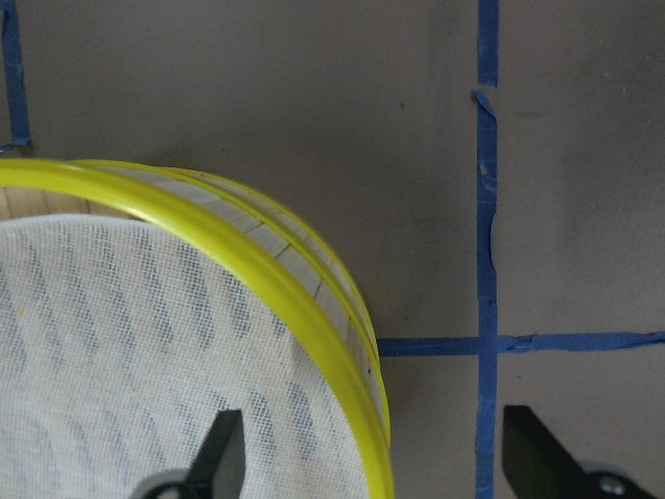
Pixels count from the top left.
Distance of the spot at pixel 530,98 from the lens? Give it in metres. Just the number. 0.238
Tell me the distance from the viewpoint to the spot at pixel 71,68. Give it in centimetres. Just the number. 24.5
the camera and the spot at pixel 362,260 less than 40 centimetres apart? Yes.
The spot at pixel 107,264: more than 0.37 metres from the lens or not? No.
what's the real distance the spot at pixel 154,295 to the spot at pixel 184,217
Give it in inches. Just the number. 1.8
